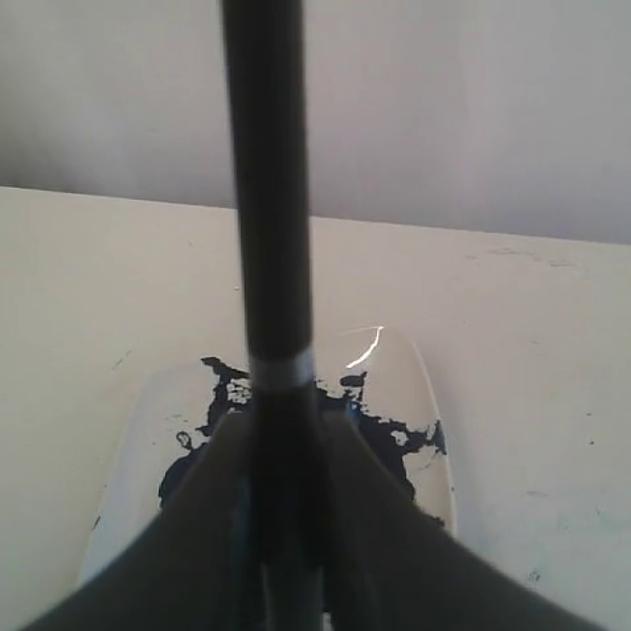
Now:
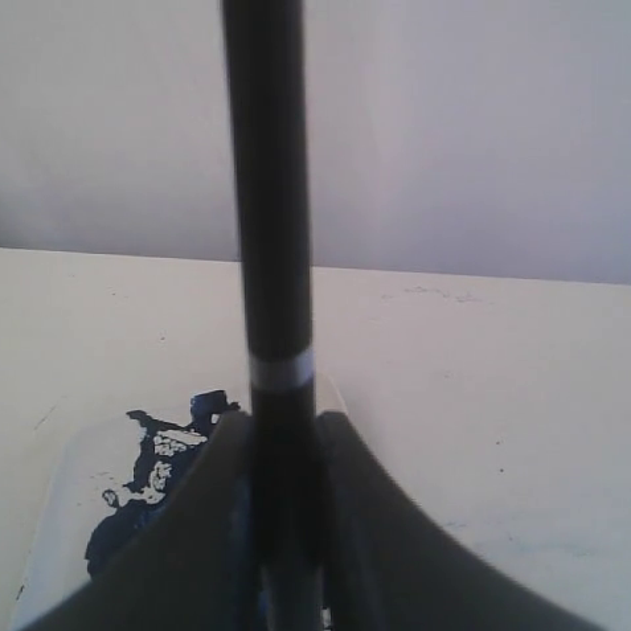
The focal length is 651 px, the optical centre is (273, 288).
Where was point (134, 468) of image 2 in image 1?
[207, 413]
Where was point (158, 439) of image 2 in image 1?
[231, 387]
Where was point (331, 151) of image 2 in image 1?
[420, 102]
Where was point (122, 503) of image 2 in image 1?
[195, 445]
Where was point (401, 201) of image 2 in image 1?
[492, 158]
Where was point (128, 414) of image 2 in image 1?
[203, 361]
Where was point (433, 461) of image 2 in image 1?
[516, 428]
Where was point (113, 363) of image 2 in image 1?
[187, 310]
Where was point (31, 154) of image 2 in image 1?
[113, 100]
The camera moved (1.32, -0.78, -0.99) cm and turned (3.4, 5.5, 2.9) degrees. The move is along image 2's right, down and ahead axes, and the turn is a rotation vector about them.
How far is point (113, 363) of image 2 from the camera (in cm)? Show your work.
Same point in image 1: (187, 310)
Lens distortion: small
Without the rotation = (187, 310) rotated by (-3.4, -5.5, -2.9) degrees = (124, 356)
Shift in x = 124 − 113 = 11 px
Pixels from centre = 124 − 273 = -149 px
Depth = (focal length × move right − pixels from centre × move ahead) / shift = (651 × 1.32 − (-149) × (-0.99)) / 11 = (859.32 − 147.51) / 11 = 711.81 / 11 = 64.7 cm
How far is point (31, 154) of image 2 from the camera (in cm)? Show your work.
Same point in image 1: (113, 100)
Lens distortion: small
Without the rotation = (113, 100) rotated by (-3.4, -5.5, -2.9) degrees = (39, 146)
Shift in x = 39 − 31 = 8 px, too small to triangulate
Depth by eye ≈ 89.4 cm
